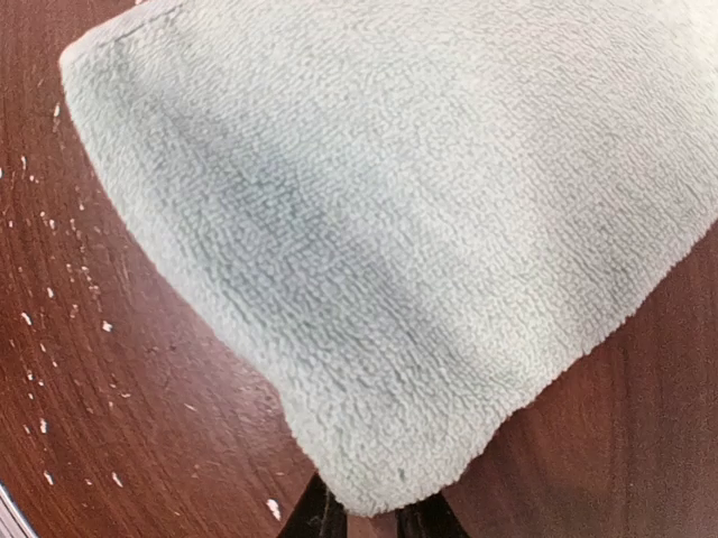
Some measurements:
Question: What's the camera's distance to the surface at <491, 495> in cm? Just the number.
Answer: 9.3

Question: Please determine how far apart the surface at <491, 495> and the surface at <513, 512> are. I need it in cm. Just the number.
Answer: 1.2

Question: Any idea how far the surface at <485, 351> is from the surface at <420, 312> in cm? Just the number.
Answer: 1.5

Question: What's the camera's distance to the surface at <420, 312> in cm? Just the number.
Answer: 7.1

